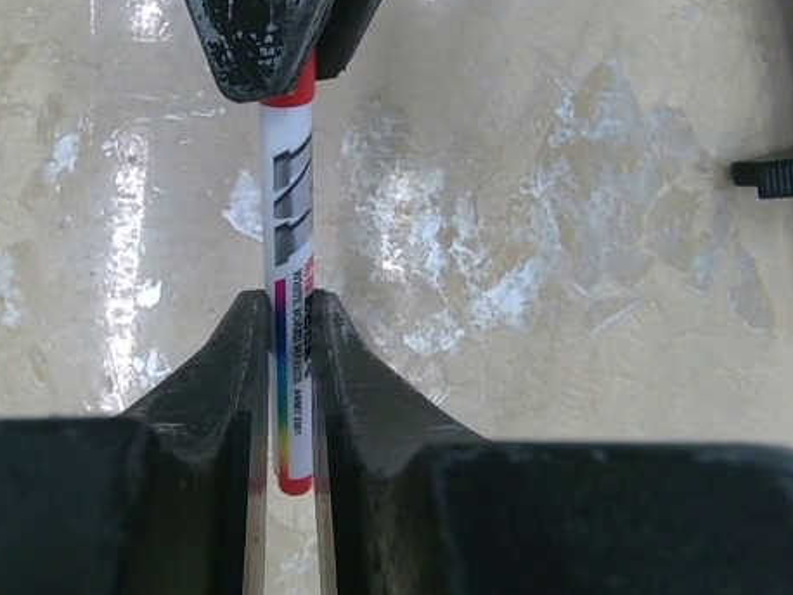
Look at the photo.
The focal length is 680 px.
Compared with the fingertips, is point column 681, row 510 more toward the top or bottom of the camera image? Bottom.
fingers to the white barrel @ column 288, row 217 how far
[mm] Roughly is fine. About 25 mm.
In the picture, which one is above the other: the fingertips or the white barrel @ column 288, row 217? The white barrel @ column 288, row 217.
